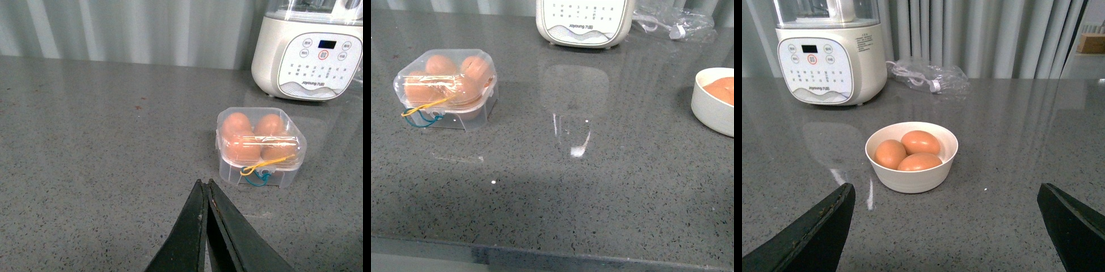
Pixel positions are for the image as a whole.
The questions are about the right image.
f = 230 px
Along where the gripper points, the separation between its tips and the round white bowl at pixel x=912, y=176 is 120 millimeters.
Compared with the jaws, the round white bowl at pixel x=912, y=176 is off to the left.
